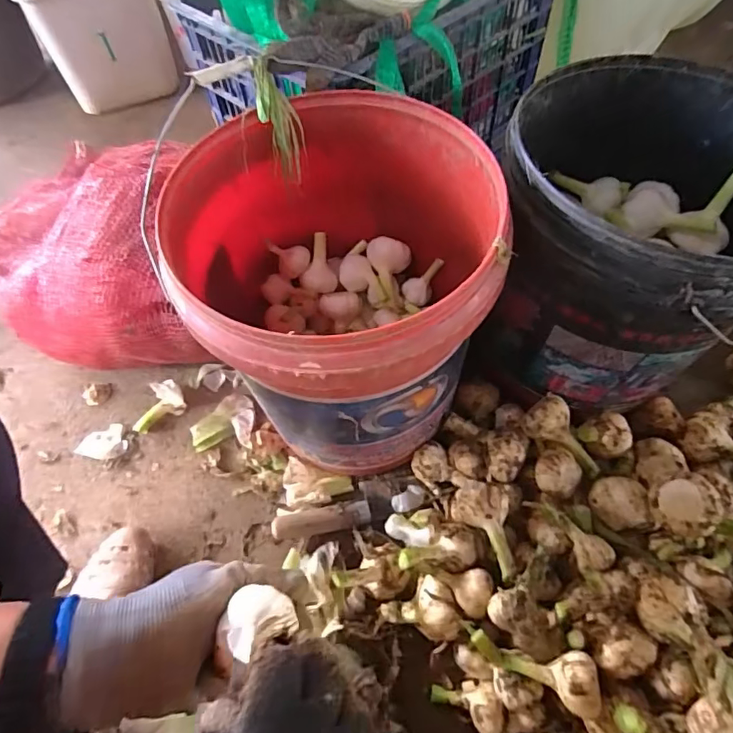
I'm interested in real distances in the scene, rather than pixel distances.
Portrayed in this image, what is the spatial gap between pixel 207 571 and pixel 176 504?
385mm

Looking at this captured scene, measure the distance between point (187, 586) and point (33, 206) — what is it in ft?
2.749

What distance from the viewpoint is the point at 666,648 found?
0.503 meters

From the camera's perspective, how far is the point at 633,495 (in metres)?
0.557

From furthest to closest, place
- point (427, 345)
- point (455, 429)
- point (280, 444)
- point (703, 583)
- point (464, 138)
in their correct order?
point (280, 444), point (455, 429), point (703, 583), point (464, 138), point (427, 345)

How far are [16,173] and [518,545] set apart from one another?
1124mm

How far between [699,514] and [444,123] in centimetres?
45.1

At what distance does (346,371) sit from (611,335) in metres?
0.281

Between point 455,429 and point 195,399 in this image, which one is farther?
point 195,399

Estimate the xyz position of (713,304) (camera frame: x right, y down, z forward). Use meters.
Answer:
(0.282, -0.054, 0.409)

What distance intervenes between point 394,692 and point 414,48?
0.711 meters

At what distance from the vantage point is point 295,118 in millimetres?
507

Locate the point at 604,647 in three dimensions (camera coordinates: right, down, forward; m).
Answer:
(0.219, 0.254, 0.505)

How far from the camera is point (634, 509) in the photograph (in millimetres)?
558

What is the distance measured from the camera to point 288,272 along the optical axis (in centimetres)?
63.9

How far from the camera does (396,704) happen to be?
57.3 centimetres

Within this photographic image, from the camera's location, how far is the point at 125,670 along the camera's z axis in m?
0.298

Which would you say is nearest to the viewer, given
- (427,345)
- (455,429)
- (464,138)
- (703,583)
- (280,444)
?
(427,345)

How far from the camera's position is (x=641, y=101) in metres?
0.541

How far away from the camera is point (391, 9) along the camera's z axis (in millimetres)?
549

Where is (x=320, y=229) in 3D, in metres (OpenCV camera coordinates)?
(-0.060, -0.181, 0.634)

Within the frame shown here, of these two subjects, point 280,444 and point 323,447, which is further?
point 280,444

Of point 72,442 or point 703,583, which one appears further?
point 72,442
